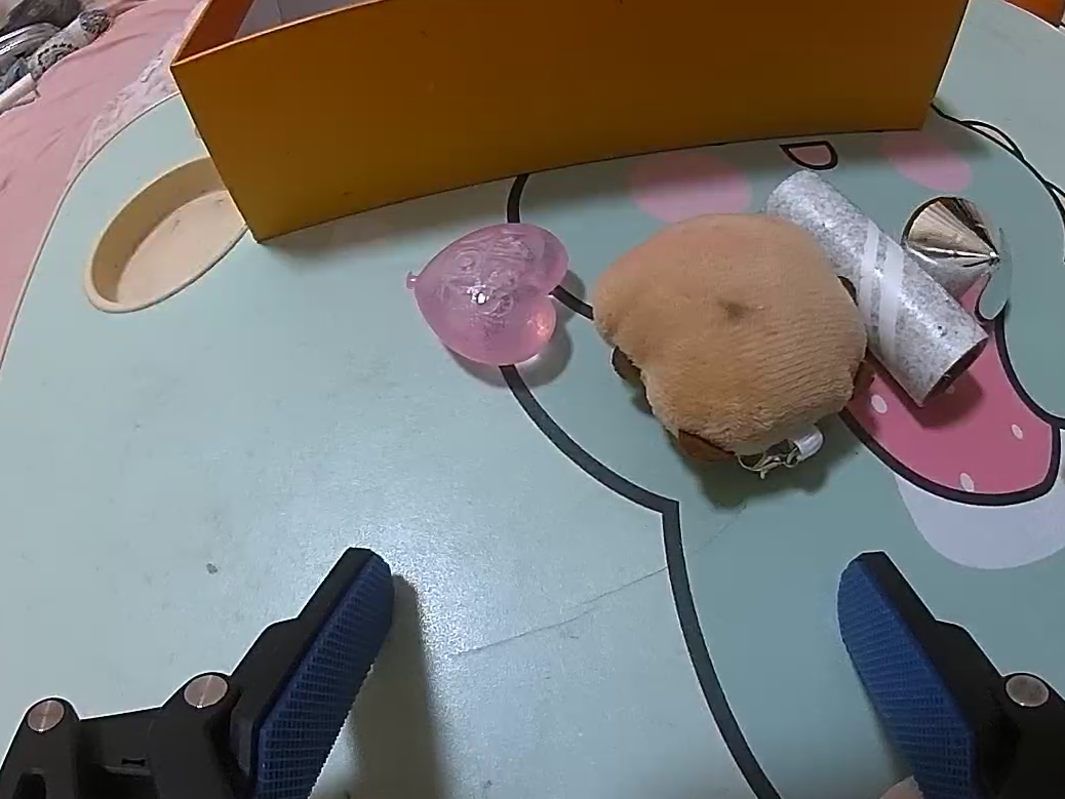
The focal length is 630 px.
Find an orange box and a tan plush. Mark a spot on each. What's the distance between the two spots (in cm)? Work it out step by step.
Orange box: pixel (447, 39), depth ≈ 13.8 cm
Tan plush: pixel (732, 317), depth ≈ 11.8 cm
Difference in the image plane ≈ 9.9 cm
Depth difference = 13.8 − 11.8 = 2.0 cm
Straight-line distance = √(difference in the image plane² + depth difference²) = √(9.9² + 2.0²) = 10.1 cm
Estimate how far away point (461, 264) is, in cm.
14.8
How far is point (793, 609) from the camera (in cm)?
11.5
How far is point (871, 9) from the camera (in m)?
0.156
